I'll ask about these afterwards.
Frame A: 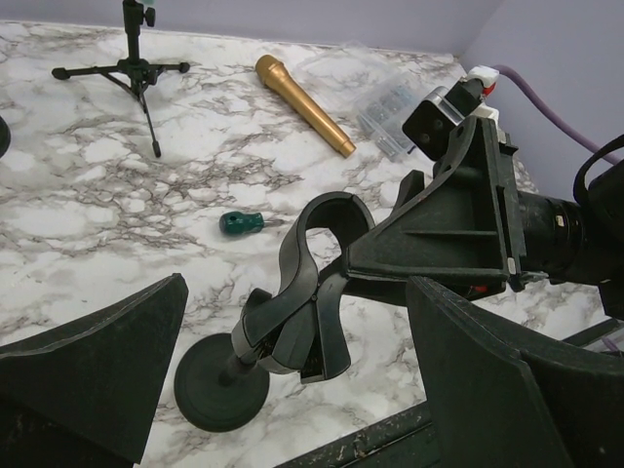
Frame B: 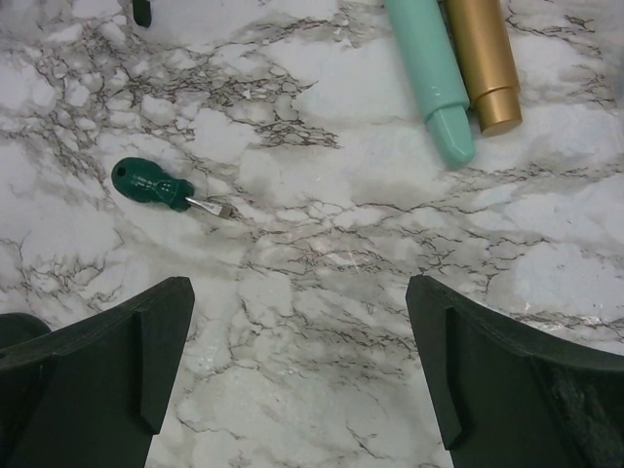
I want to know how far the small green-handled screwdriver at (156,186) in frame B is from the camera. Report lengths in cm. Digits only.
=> 28.3
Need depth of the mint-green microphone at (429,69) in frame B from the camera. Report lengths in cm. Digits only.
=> 24.5
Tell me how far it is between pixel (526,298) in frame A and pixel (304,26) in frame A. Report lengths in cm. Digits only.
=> 67.9
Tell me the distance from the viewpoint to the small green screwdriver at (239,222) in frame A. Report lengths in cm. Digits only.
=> 51.8
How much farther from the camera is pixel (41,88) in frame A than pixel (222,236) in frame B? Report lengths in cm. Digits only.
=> 24.9
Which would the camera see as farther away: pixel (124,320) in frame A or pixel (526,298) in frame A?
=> pixel (526,298) in frame A
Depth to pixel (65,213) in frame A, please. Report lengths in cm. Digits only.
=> 47.4
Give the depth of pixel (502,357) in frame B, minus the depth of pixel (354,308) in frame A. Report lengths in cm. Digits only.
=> -47.8
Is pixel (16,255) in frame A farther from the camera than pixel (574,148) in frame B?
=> yes
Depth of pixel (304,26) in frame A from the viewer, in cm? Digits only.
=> 77.2
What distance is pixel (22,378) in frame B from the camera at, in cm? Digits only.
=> 6.3
